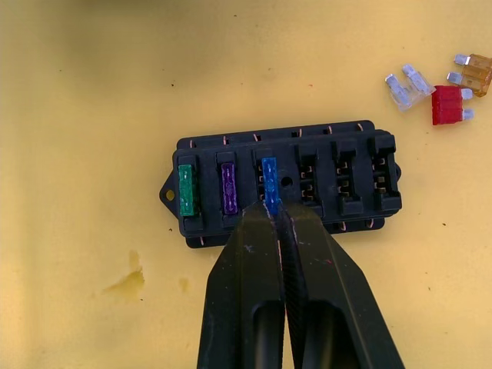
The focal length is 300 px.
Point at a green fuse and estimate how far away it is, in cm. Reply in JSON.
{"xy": [188, 209], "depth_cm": 13.0}
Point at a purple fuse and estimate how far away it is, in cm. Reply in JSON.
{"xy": [229, 194], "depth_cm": 13.3}
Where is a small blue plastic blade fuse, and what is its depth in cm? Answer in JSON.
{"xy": [269, 163], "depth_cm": 13.1}
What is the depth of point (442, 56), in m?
0.159
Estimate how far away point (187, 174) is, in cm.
13.1
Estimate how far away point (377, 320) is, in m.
0.058
